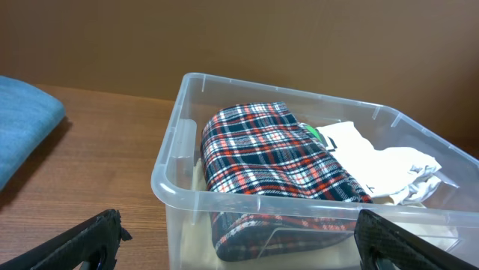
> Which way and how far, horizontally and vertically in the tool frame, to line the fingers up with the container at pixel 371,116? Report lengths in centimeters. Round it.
The sideways and vertical offset from the gripper's axis to the container at pixel 371,116 is 24 centimeters right and 9 centimeters down.
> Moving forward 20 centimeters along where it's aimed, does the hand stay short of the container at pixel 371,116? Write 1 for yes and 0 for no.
1
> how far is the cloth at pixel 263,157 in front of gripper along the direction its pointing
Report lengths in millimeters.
172 millimeters from the fingertips.
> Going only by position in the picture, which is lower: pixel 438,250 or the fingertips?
Pixel 438,250 is lower in the picture.
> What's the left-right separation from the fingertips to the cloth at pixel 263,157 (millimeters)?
27 millimeters right to line up with the cloth at pixel 263,157.
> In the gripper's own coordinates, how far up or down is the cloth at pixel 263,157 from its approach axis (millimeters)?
The TCP, moving up or down in the gripper's own frame to center on the cloth at pixel 263,157, needs to go 76 millimeters down.
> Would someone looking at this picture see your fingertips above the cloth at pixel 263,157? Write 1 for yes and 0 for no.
0.
